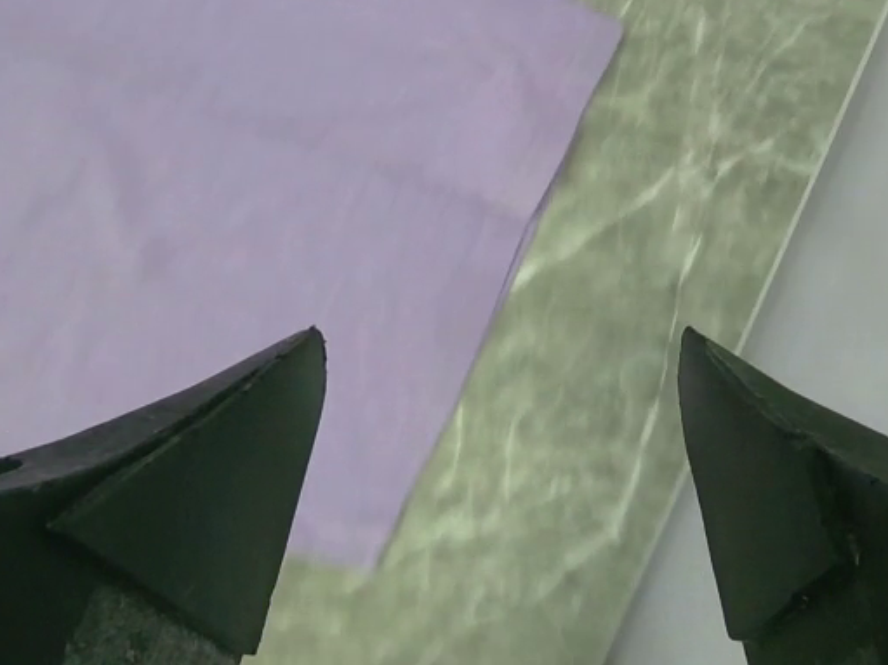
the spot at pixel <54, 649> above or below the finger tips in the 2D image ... below
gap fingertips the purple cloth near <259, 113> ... 259 mm
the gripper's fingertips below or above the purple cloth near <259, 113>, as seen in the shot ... below
